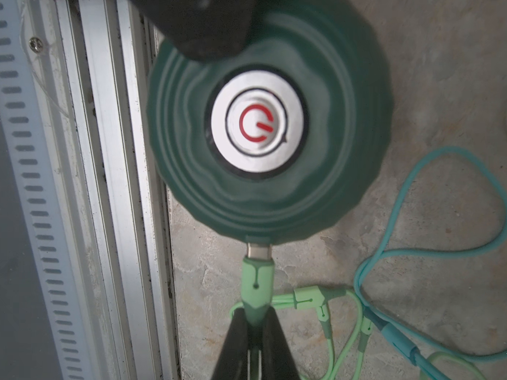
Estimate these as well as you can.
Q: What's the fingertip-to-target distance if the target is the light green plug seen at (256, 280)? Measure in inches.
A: The light green plug seen at (256, 280) is 0.9 inches away.
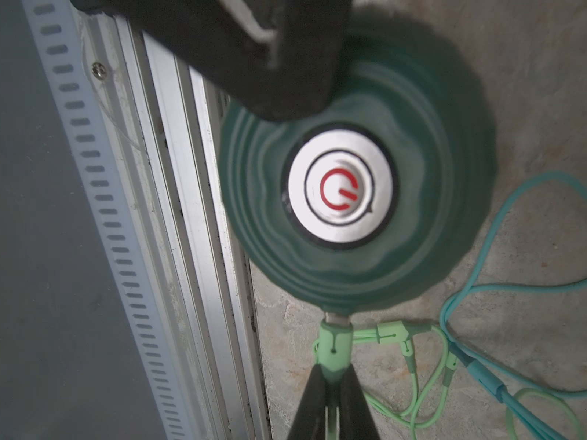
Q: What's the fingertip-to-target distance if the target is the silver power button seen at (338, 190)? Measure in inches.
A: The silver power button seen at (338, 190) is 2.7 inches away.
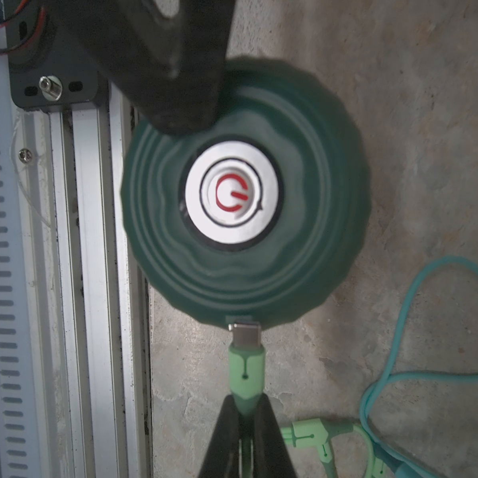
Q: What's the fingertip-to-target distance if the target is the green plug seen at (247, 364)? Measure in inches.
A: The green plug seen at (247, 364) is 1.0 inches away.
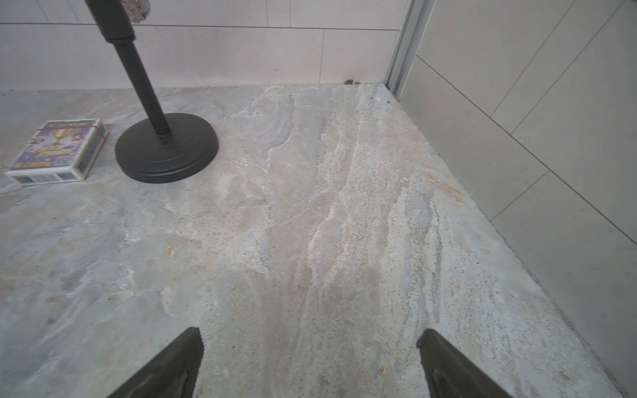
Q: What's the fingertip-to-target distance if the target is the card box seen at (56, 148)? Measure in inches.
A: The card box seen at (56, 148) is 13.6 inches away.
